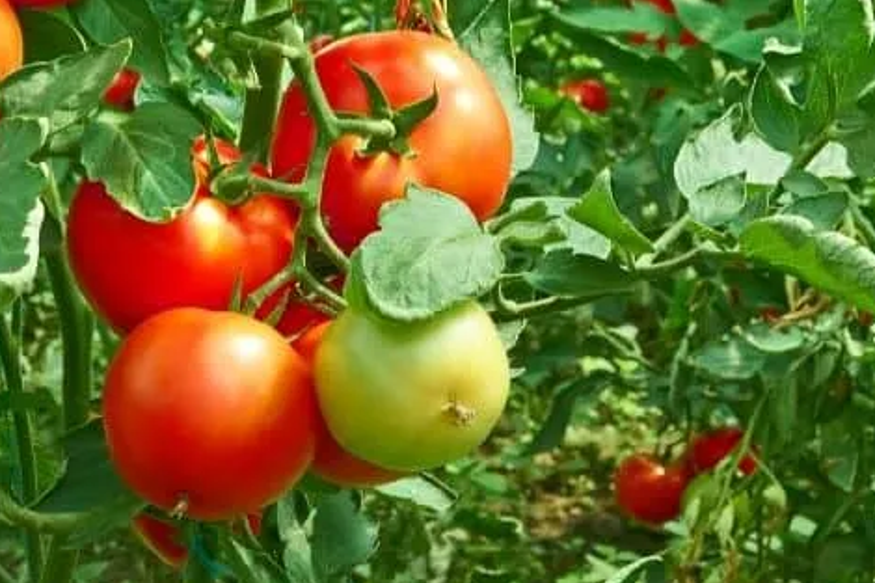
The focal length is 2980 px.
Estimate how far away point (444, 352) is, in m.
1.008
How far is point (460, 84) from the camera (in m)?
1.061
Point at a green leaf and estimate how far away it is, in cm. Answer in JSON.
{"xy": [868, 284], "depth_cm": 95.6}
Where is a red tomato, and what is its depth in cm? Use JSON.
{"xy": [430, 144], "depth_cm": 104.6}
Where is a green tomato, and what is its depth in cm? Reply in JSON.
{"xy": [412, 386], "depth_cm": 99.3}
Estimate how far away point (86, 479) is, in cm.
112.1
